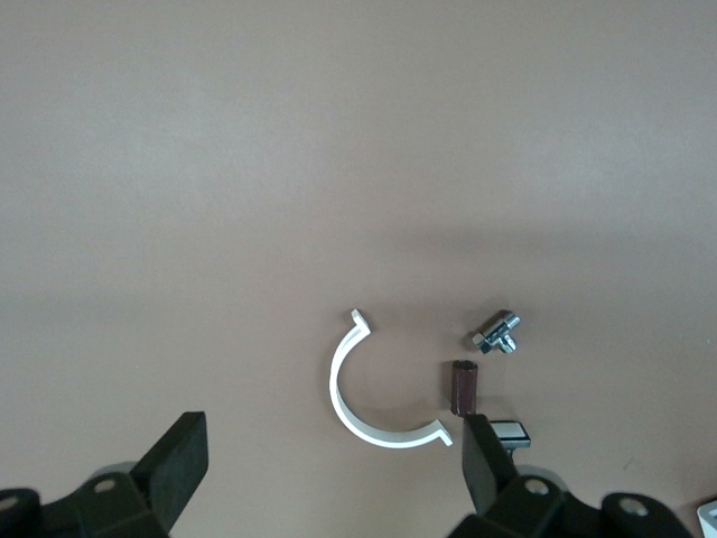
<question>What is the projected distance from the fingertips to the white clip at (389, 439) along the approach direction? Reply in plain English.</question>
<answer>Approx. 0.345 m.</answer>
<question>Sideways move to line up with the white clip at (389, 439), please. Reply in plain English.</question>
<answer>Probably 0.043 m right.</answer>
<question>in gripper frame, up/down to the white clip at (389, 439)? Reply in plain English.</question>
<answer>I'd say 0.169 m down.</answer>
